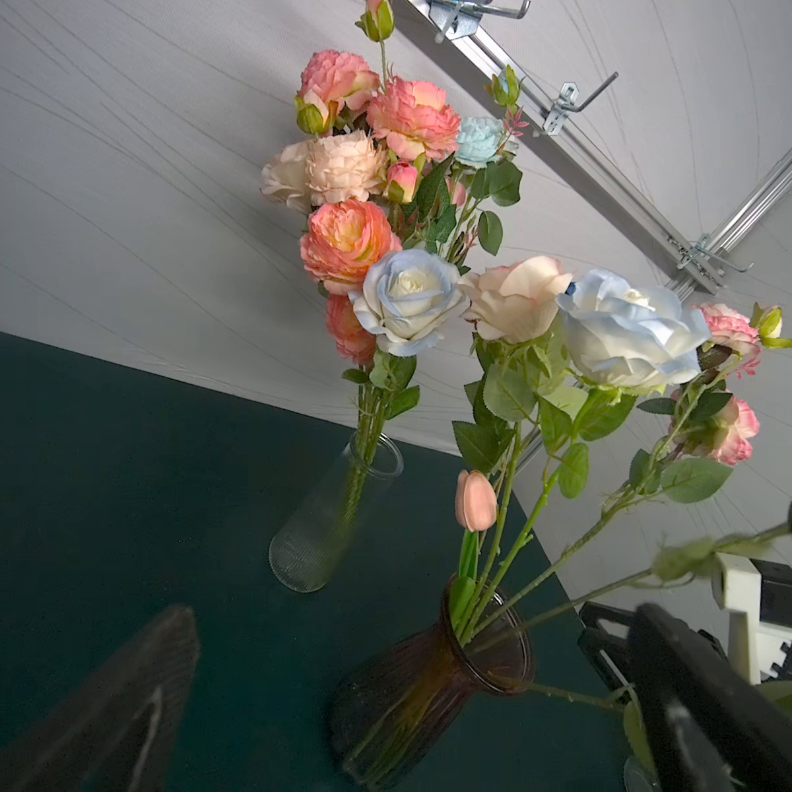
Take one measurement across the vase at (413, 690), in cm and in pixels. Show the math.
Actual span ≈ 21.7 cm
Edge pixels: (332, 750), (517, 615)
Span in the image = √((517 − 332)² + (750 − 615)²) = 229 px
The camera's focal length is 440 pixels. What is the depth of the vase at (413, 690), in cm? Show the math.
Distance = focal length × actual span ÷ span in the image = 440 × 21.7 ÷ 229 = 41.7 cm
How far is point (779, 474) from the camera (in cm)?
67.9
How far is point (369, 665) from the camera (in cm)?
43.4
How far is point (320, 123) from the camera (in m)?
0.360
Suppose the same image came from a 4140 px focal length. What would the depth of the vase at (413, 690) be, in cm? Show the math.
Distance = focal length × actual span ÷ span in the image = 4140 × 21.7 ÷ 229 = 392.3 cm
